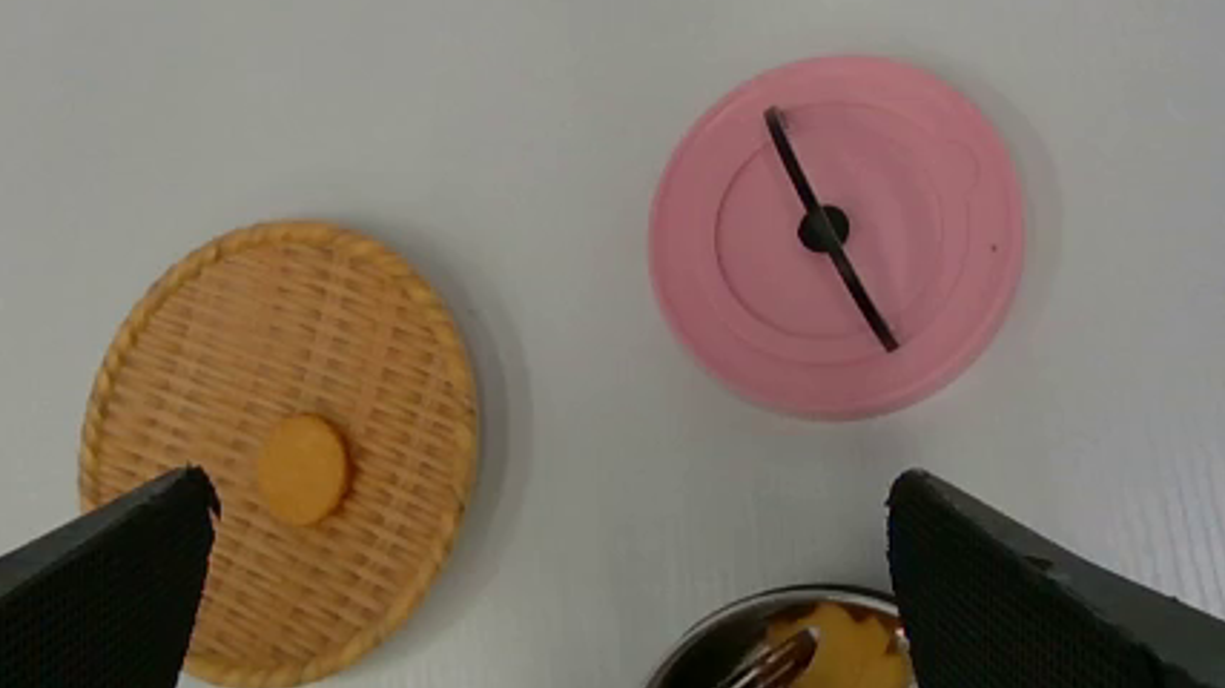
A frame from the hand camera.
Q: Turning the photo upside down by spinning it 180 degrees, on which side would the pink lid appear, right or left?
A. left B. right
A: A
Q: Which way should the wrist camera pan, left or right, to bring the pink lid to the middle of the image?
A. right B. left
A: A
